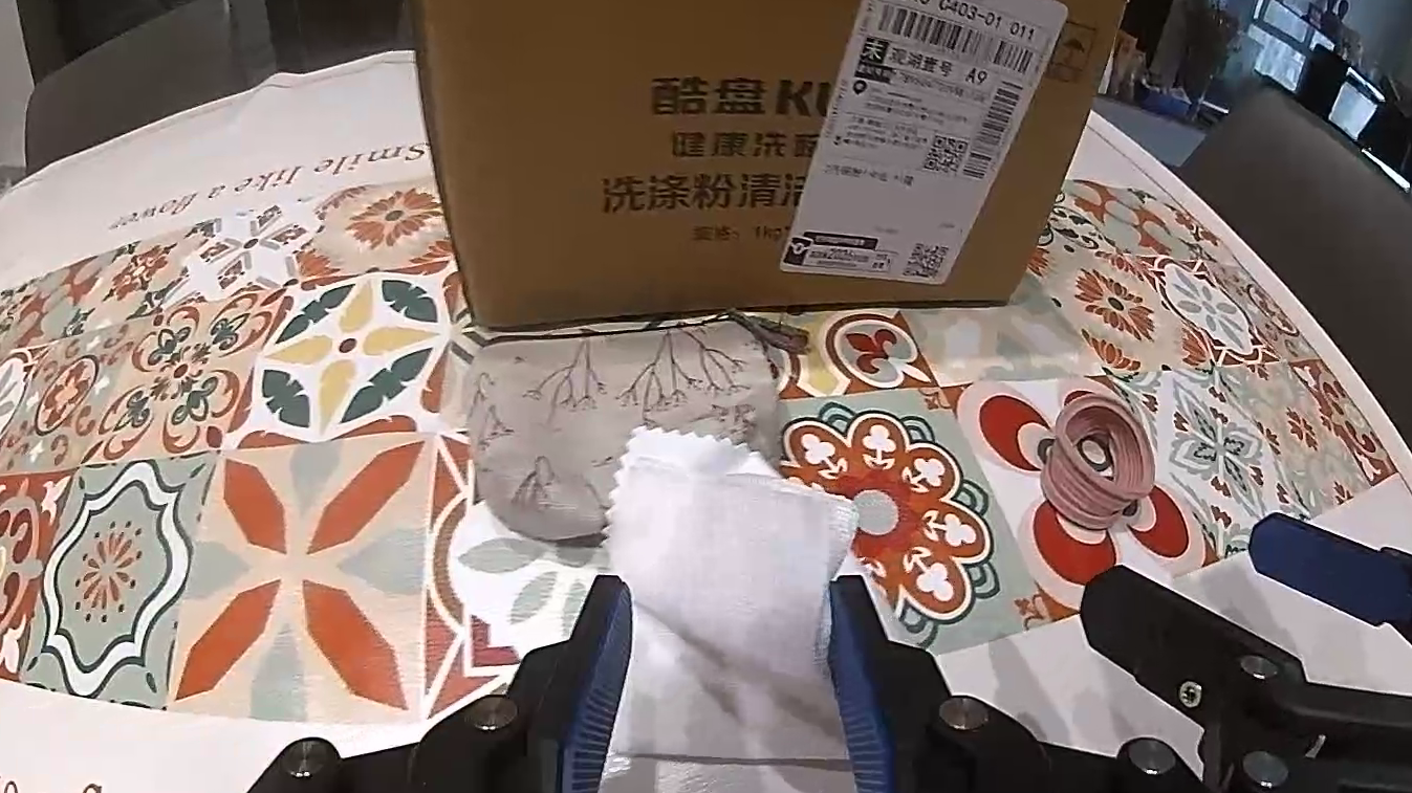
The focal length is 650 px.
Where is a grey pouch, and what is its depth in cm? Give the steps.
Location: (570, 421)
Endpoints: (469, 440), (782, 421)
Apparent span = √((782 − 469)² + (440 − 421)²) = 314 px
Actual span ≈ 9.0 cm
Distance from the camera = focal length × actual span / apparent span = 650 × 9.0 / 314 = 18.6 cm
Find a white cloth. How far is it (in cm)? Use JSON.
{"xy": [728, 557], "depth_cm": 15.2}
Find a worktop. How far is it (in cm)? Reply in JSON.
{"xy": [1052, 662], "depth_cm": 16.4}
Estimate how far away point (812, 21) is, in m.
0.157
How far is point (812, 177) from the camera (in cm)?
20.1
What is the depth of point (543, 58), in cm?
15.2
